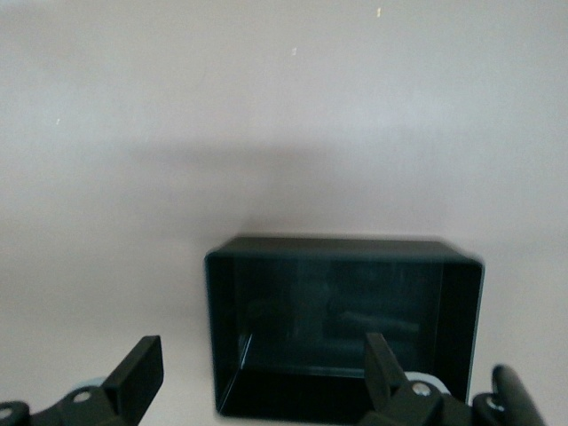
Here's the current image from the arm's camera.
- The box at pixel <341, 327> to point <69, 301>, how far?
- 0.448m
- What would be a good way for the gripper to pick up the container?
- Put one finger inside and one outside a side wall, then close gently on the wall and lift slowly.
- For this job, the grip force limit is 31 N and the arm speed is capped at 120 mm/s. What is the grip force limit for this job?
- The grip force limit is 31 N.
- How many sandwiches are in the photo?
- There are no sandwiches in the photo.
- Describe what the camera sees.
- A dark, open rectangular container with nothing obvious inside sits on a pale, slightly shiny surface. Black gripper parts reach in from the bottom of the view, and the right-hand part overlaps the container. The rest of the surface is mostly bare, with a soft shadow and a few tiny specks.
